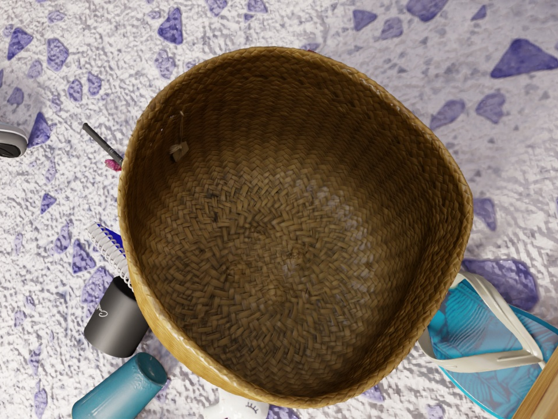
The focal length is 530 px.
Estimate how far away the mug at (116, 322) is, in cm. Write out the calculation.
Opposite edges: (130, 288), (95, 347)
Actual size ≈ 10.0 cm
Apparent size = √((130 - 95)² + (347 - 288)²) = 69 px
Distance from the camera = focal length · actual size / apparent size = 530 · 10.0 / 69 = 76.8 cm
